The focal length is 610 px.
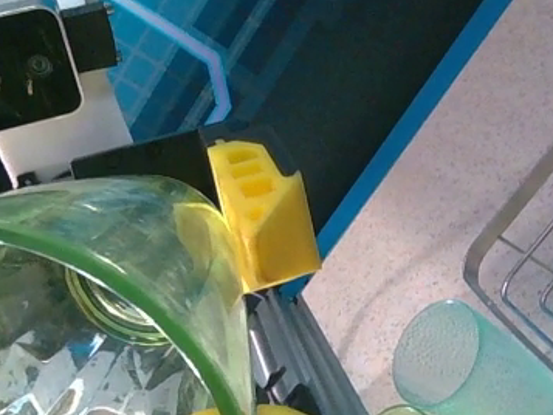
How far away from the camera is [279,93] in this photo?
2.602ft

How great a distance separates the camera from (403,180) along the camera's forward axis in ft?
2.426

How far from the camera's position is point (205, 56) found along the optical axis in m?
0.755

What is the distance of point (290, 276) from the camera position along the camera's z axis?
0.181 metres

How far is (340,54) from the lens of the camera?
794 millimetres

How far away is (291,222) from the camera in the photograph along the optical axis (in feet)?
0.605

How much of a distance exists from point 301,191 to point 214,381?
11.8 centimetres

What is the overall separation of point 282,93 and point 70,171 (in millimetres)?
575

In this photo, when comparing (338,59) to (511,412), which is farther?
(338,59)

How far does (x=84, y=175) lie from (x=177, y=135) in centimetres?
3.8

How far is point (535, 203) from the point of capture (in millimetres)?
543

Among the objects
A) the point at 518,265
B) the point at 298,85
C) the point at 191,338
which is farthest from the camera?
the point at 298,85

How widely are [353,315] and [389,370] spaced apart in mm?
105

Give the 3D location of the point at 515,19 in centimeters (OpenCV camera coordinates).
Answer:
(27.3, -21.6, 71.3)

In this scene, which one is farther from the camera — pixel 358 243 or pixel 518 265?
pixel 358 243

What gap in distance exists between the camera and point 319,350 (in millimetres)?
705

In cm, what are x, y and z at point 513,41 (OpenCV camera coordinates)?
(26.4, -18.6, 69.3)

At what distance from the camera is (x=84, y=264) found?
7.1cm

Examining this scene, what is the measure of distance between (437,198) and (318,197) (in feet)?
0.733

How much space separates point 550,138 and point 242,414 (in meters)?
0.558

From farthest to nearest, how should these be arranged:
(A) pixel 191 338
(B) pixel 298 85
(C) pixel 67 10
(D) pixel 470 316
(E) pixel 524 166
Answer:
(B) pixel 298 85
(E) pixel 524 166
(D) pixel 470 316
(C) pixel 67 10
(A) pixel 191 338

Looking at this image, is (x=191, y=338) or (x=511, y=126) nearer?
(x=191, y=338)

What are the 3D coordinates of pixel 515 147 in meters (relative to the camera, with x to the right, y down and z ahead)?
(0.230, -0.058, 0.601)
